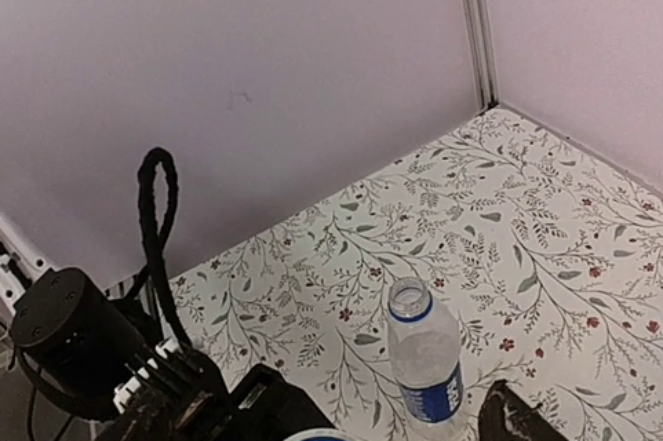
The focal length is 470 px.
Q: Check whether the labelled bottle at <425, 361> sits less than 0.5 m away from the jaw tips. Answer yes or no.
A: yes
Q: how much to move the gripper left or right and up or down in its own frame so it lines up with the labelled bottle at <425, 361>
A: 0.077 m to the right; 0.172 m down
